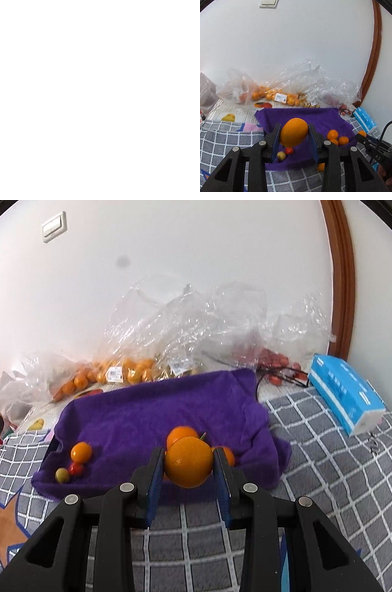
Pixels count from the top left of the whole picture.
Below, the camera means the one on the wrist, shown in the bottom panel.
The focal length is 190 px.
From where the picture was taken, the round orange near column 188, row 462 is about 101 mm away.
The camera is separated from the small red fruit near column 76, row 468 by 207 mm.
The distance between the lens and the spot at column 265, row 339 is 403 mm.
